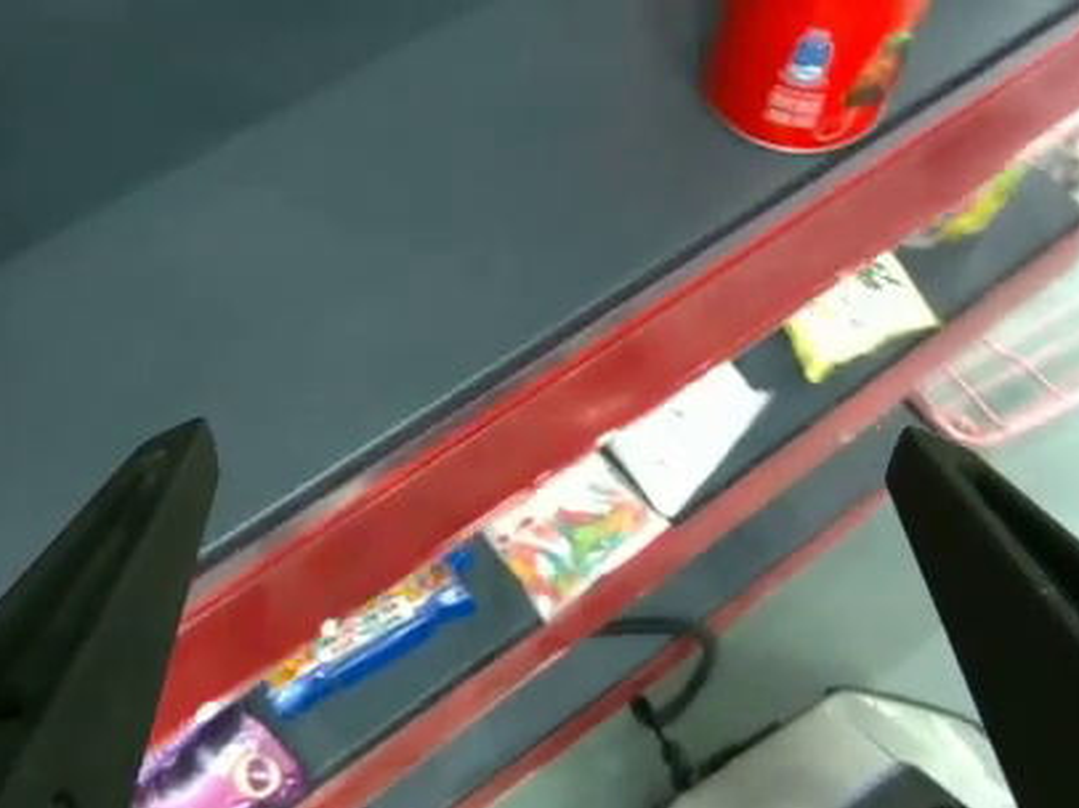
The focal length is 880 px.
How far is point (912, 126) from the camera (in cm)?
31.3
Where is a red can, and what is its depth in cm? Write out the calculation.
Position in the image: (809, 54)
Opposite edges: (708, 75), (896, 75)
Apparent size = 896 - 708 = 188 px
Physical size ≈ 6.2 cm
Distance from the camera = focal length * physical size / apparent size = 880 * 6.2 / 188 = 29.0 cm
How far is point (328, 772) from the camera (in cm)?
63.8
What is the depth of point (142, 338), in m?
0.291
